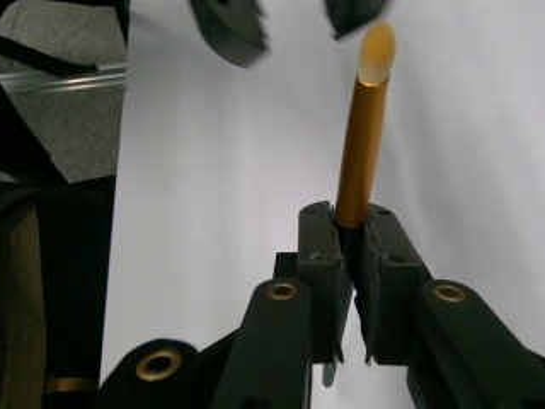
Which has the lower depth value, the gold-handled brush seen at (365, 145) or the point at (307, 321)?
[1] the gold-handled brush seen at (365, 145)
[2] the point at (307, 321)
2
Which has the lower depth value, the point at (72, 236) or the point at (229, 244)?
[1] the point at (229, 244)
[2] the point at (72, 236)
1
Which has the lower depth value, the point at (114, 135) or the point at (440, 237)?
[1] the point at (440, 237)
[2] the point at (114, 135)
1
Which has the lower depth value, the point at (123, 254) or the point at (244, 333)?
[1] the point at (123, 254)
[2] the point at (244, 333)
2
